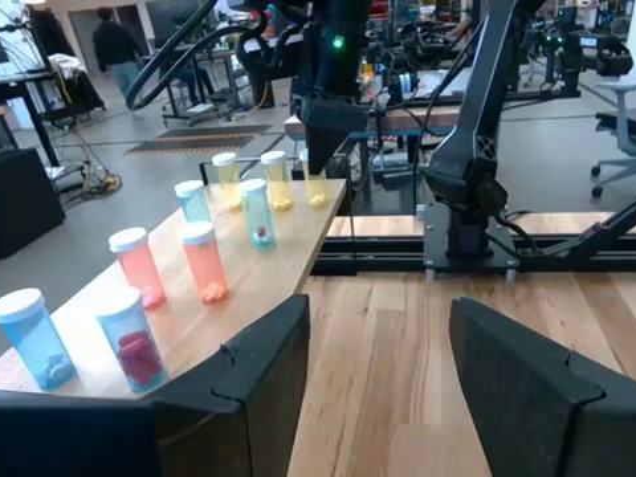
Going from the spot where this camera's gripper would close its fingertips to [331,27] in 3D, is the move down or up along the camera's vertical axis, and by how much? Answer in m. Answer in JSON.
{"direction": "up", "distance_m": 0.213}

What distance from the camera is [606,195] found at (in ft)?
7.92

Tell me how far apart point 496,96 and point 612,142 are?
11.406 feet

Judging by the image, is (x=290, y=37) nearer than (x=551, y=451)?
No

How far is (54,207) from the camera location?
3.27 meters

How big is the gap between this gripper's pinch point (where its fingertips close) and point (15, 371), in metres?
0.30

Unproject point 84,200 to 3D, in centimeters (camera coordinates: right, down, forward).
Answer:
(-195.7, -31.7, 374.3)

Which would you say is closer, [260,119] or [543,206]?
[543,206]

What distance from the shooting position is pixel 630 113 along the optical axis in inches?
92.56

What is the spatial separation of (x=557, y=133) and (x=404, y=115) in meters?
2.76

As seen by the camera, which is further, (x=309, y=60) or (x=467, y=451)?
(x=309, y=60)

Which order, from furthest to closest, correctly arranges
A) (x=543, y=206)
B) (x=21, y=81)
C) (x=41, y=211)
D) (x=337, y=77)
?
(x=21, y=81)
(x=41, y=211)
(x=543, y=206)
(x=337, y=77)

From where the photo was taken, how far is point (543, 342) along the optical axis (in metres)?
0.08

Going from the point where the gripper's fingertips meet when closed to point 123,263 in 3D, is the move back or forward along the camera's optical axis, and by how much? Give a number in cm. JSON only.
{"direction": "forward", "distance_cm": 22.0}

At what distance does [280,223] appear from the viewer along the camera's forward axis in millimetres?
462

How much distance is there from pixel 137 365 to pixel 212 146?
467.2 cm

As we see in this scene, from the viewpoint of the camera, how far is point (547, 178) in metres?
2.74

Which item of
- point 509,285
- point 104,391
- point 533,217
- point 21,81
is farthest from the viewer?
point 21,81

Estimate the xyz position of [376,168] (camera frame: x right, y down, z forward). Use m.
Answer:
(0.376, -0.437, 2.689)

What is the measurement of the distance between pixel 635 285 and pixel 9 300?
2.063 feet

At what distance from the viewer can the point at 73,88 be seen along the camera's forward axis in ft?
15.64

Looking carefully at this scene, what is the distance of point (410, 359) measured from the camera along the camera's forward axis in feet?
1.49

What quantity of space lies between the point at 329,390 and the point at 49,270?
274.9 centimetres

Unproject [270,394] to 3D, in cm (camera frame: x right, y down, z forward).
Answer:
(-0.7, 2.5, 6.8)

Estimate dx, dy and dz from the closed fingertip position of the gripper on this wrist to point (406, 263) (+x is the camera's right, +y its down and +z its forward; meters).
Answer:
(0.108, 0.015, 0.495)

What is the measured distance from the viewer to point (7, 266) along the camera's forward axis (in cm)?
278.3

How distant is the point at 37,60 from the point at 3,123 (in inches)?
32.00
